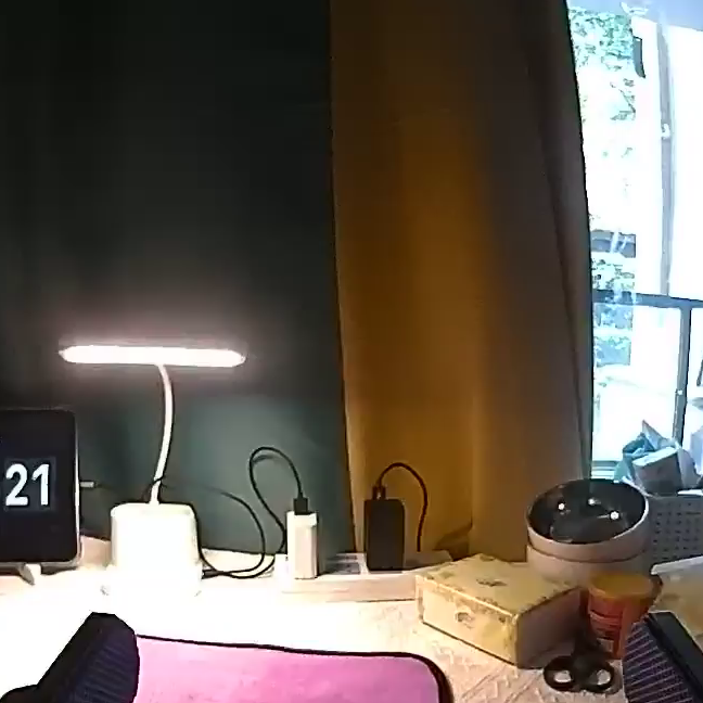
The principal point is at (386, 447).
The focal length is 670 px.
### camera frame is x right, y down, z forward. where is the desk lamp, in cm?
[-23.8, 10.9, 65.8]

